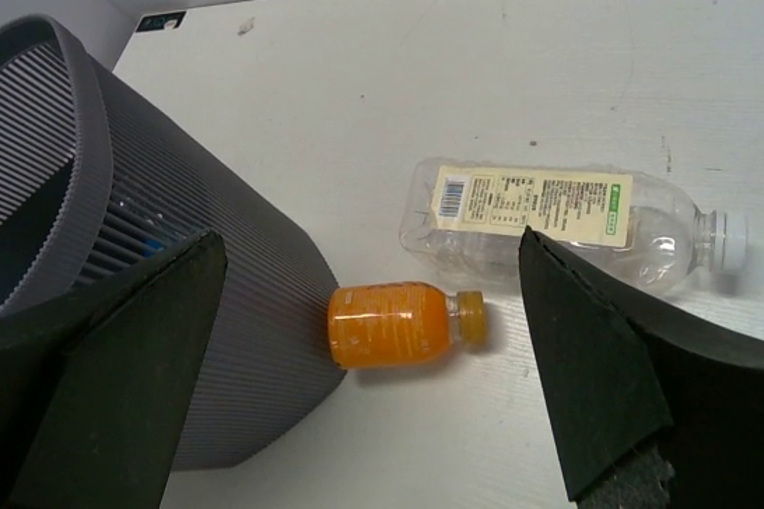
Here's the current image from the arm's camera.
Distance of the orange bottle from the lens?

About 40.0cm

Tell me the sideways offset of the orange bottle relative to the end effector.

Right 0.7cm

